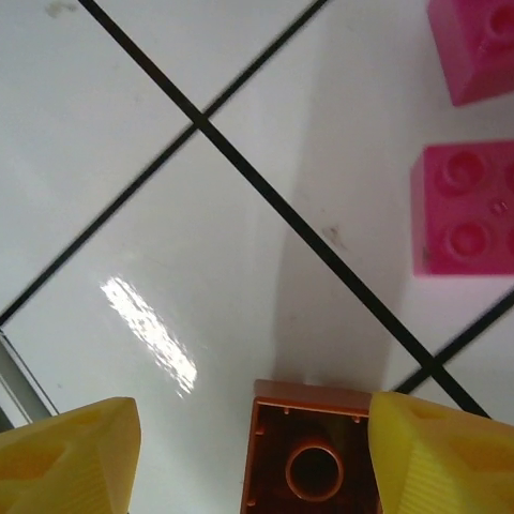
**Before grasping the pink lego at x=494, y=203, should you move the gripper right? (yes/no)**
yes

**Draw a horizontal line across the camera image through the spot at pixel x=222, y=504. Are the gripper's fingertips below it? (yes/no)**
No.

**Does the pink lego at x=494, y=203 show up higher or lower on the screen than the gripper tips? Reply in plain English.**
In the image, the pink lego at x=494, y=203 appears higher than the gripper tips.

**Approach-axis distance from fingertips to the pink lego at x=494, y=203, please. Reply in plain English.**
For the fingertips to be even with the pink lego at x=494, y=203, the arm must advance 2.3 centimetres.

